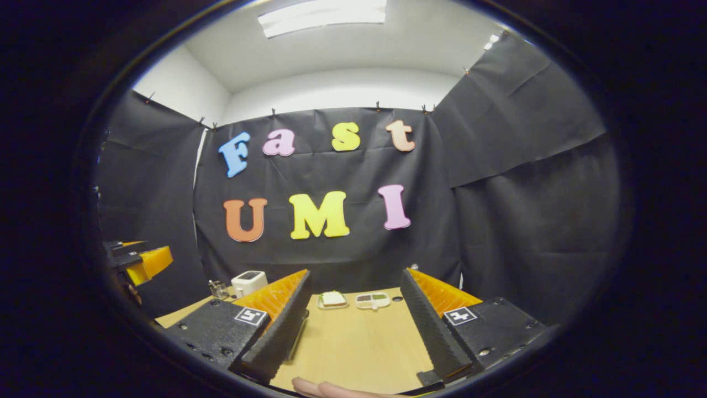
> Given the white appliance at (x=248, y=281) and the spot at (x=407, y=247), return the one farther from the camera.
spot at (x=407, y=247)
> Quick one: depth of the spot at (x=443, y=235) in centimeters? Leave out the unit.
103.1
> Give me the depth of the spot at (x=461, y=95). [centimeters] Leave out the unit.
76.5
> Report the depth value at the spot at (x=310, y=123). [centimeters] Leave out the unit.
121.0
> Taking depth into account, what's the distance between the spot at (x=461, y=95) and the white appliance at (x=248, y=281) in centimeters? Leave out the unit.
165.4
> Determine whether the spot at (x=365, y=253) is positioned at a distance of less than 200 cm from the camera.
Yes.
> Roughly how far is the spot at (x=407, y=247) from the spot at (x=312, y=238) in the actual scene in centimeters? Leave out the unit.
59.8
